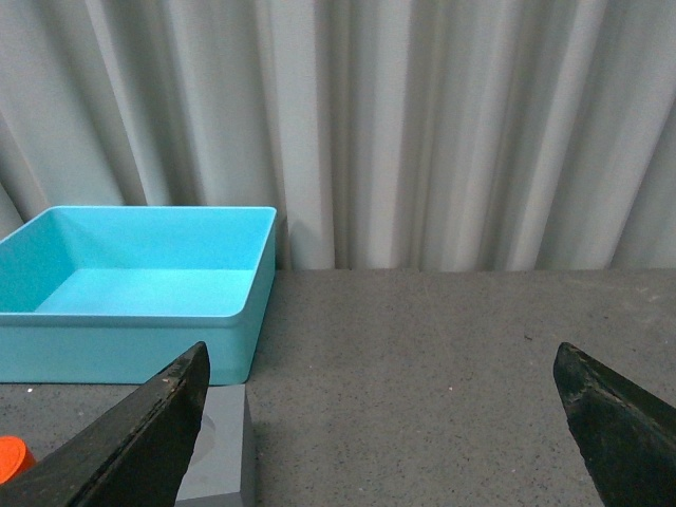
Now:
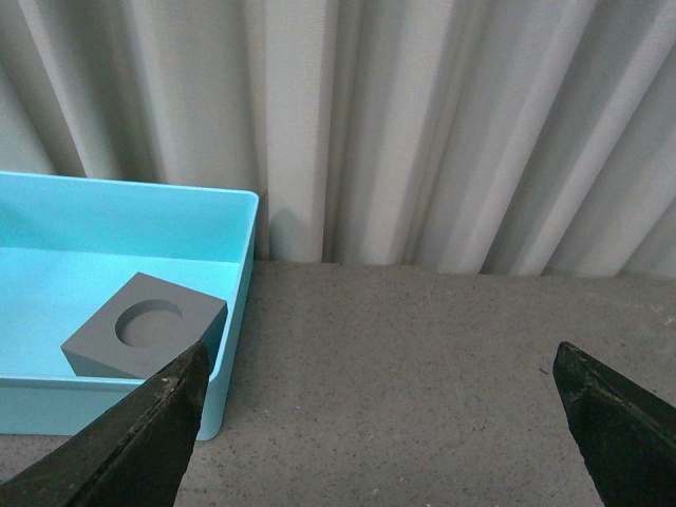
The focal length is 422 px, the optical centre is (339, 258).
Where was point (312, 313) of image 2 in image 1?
[324, 303]
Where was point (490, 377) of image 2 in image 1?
[478, 343]
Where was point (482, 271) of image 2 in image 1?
[476, 269]
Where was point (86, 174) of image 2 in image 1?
[146, 200]
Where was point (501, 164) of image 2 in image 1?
[472, 169]
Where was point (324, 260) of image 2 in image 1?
[338, 267]
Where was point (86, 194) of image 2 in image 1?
[144, 219]
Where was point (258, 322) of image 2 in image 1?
[279, 311]
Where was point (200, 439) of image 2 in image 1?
[230, 387]
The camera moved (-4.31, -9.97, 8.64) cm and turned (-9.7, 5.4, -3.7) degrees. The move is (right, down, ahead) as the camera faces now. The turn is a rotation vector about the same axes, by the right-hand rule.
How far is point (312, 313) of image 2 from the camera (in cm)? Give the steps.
Same point in image 1: (324, 303)
Lens distortion: small
With the camera's turn undone = (324, 303) rotated by (9.7, -5.4, 3.7) degrees = (283, 229)
Disparity in y = 229 - 313 = -84 px
Pixels from centre = 229 - 258 = -29 px
Depth = (focal length * move down - pixels from centre * move ahead) / disparity = (422 * (-9.97) - (-29) * 8.64) / (-84) = (-4207.34 - (-250.56)) / (-84) = -3956.78 / (-84) = 47.1 cm
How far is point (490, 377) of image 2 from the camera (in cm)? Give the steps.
Same point in image 1: (478, 343)
Lens distortion: small
With the camera's turn undone = (478, 343) rotated by (9.7, -5.4, 3.7) degrees = (430, 276)
Disparity in y = 276 - 377 = -101 px
Pixels from centre = 276 - 258 = 18 px
Depth = (focal length * move down - pixels from centre * move ahead) / disparity = (422 * (-9.97) - 18 * 8.64) / (-101) = (-4207.34 - 155.52) / (-101) = -4362.86 / (-101) = 43.2 cm
